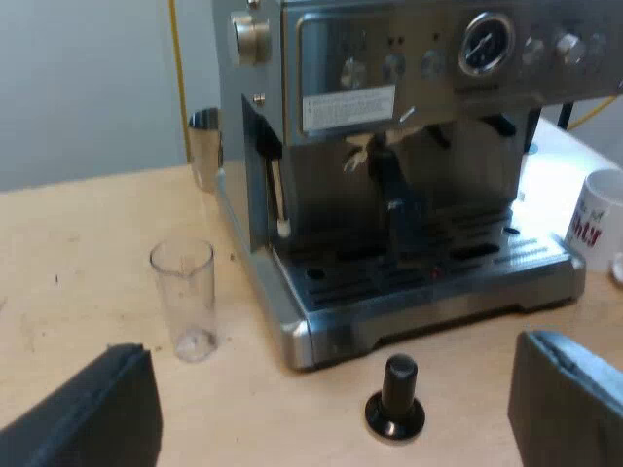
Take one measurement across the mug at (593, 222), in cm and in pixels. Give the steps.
Actual span ≈ 11.0 cm
Endpoints: (593, 171), (593, 270)
Span in the image = 270 - 171 = 99 px
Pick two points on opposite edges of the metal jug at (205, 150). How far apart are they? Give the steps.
Actual span ≈ 10.5 cm
Endpoints: (202, 109), (209, 191)
Span in the image = √((209 - 202)² + (191 - 109)²) = 82 px
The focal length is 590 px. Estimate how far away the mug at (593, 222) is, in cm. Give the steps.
Depth = focal length × actual span / span in the image = 590 × 11.0 / 99 = 65.6 cm
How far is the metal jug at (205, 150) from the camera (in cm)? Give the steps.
Depth = focal length × actual span / span in the image = 590 × 10.5 / 82 = 75.5 cm
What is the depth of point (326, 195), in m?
0.578
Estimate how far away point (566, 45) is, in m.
0.447
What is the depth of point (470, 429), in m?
0.492
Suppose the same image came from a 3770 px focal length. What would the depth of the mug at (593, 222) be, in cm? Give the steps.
Depth = focal length × actual span / span in the image = 3770 × 11.0 / 99 = 418.9 cm
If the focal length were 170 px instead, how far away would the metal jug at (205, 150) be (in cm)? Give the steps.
Depth = focal length × actual span / span in the image = 170 × 10.5 / 82 = 21.8 cm
